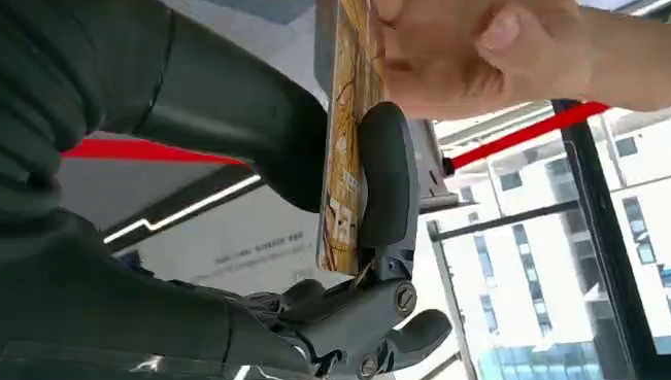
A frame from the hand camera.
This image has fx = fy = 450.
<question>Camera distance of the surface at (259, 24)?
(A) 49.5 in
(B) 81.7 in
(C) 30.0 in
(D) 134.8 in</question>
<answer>(B) 81.7 in</answer>
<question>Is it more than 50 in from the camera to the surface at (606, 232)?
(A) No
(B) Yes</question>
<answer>(B) Yes</answer>
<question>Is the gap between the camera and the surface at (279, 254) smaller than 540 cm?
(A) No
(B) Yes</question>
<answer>(B) Yes</answer>
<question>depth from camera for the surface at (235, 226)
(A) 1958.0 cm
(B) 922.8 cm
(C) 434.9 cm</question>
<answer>(C) 434.9 cm</answer>
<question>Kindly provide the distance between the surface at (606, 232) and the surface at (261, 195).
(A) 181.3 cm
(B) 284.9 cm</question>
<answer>(B) 284.9 cm</answer>
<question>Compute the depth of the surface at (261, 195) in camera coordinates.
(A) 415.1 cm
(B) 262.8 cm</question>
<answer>(A) 415.1 cm</answer>
